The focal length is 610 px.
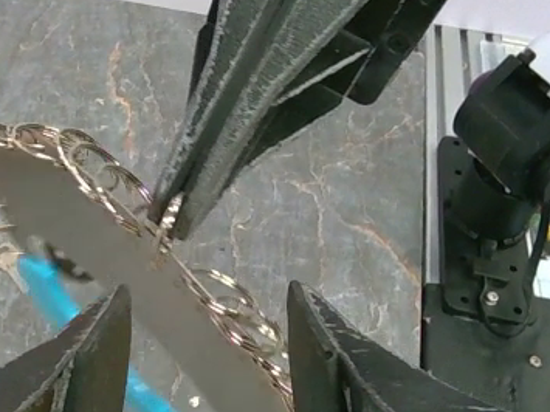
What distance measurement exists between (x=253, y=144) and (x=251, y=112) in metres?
0.02

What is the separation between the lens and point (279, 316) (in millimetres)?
455

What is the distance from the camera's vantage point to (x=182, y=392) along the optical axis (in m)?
0.40

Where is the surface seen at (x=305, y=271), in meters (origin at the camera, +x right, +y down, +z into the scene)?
(0.024, 0.052, 0.486)

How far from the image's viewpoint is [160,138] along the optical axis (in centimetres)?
56.6

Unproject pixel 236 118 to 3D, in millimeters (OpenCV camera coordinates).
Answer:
(-10, -21, 147)

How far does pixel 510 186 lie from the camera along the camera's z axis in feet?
1.44

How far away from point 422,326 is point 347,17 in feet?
1.20

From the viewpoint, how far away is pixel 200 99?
0.15 meters

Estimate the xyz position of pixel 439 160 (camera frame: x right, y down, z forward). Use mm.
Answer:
(150, -42, 579)

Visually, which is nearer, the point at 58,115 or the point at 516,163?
the point at 516,163

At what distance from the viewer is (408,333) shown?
462 millimetres

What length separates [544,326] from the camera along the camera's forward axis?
0.48 metres

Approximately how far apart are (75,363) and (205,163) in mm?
67

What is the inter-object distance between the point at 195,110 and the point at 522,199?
37.3 centimetres

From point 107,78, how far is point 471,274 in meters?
0.40

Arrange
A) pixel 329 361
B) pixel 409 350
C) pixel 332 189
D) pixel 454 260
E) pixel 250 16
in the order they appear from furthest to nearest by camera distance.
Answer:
pixel 332 189, pixel 454 260, pixel 409 350, pixel 250 16, pixel 329 361

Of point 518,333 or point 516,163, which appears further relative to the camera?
point 518,333

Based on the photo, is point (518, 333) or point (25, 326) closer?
point (25, 326)

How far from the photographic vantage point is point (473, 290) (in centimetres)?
48.4

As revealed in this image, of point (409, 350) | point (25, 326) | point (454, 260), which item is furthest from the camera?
point (454, 260)

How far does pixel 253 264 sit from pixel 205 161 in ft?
1.12

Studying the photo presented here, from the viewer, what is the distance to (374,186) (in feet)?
1.84
